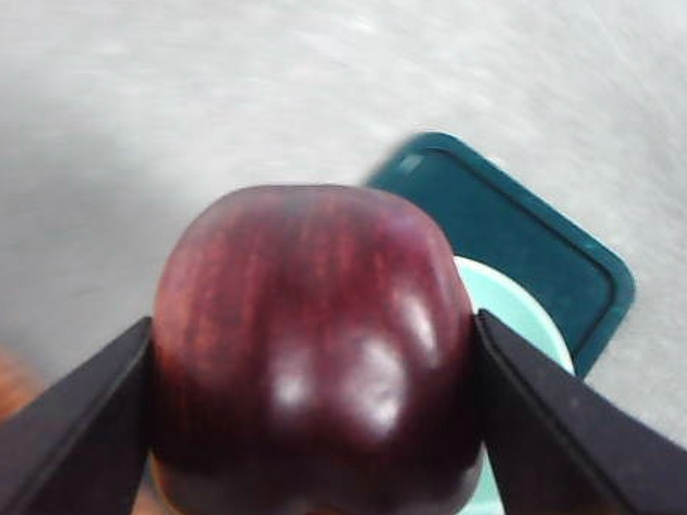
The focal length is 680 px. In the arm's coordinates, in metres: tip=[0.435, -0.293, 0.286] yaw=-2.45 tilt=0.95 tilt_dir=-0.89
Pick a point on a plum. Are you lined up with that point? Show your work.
Plum: pixel (315, 357)
Spot straight below the gripper: (323, 333)
Error right in the picture ≈ -0.002 m
Error up in the picture ≈ -0.012 m
Picture right, in the arm's axes = (cos(yaw), sin(yaw)) = (cos(-2.45), sin(-2.45)) = (-0.770, -0.638)
Picture up, in the arm's axes = (-sin(yaw), cos(yaw)) = (0.638, -0.770)
Move = error right · picture right + error up · picture up = -0.002 · (-0.770, -0.638) + (-0.012) · (0.638, -0.770) = (-0.006, 0.011) m
Goal = tip + move = (0.435, -0.293) + (-0.006, 0.011) = (0.429, -0.282) m
Distance to move = √((-0.006)² + 0.011²) = 0.013 m
Lined up (within 0.02 m)? 0.013 < 0.02, so yes
